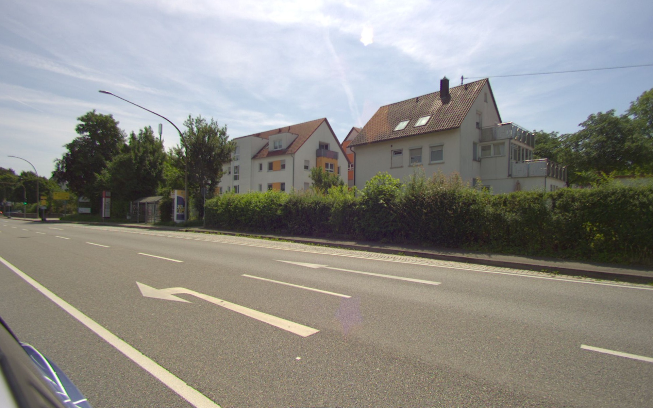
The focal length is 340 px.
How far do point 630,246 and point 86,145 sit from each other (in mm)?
57762

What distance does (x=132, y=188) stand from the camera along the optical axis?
36.1m

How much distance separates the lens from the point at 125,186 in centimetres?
3588

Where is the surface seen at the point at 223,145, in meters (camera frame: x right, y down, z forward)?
(-8.83, -4.98, 30.46)

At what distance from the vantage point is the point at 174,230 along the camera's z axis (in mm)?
25277

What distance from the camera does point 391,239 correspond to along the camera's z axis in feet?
42.4

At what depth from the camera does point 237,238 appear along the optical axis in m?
17.9

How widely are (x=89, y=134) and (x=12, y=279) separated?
45714 millimetres

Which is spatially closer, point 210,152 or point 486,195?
point 486,195

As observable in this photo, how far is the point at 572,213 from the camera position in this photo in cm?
852

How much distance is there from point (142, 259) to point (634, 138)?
4248 cm

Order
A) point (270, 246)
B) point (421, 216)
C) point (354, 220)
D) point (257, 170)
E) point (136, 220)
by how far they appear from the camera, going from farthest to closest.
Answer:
1. point (257, 170)
2. point (136, 220)
3. point (354, 220)
4. point (270, 246)
5. point (421, 216)

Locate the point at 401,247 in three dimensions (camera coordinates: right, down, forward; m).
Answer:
(2.76, 1.48, 11.74)

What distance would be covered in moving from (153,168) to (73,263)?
3145cm

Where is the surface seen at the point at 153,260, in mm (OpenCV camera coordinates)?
(-4846, 1625, 9797)

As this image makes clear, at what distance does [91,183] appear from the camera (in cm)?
4414

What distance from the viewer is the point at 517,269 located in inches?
311

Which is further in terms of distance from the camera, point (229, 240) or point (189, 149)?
point (189, 149)

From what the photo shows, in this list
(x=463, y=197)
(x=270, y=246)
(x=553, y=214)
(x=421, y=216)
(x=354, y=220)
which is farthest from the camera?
(x=354, y=220)

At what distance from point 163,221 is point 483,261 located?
1174 inches

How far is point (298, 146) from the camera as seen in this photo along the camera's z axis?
1661 inches

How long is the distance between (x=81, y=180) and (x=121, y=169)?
14.5 metres

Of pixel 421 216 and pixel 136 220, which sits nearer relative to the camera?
pixel 421 216
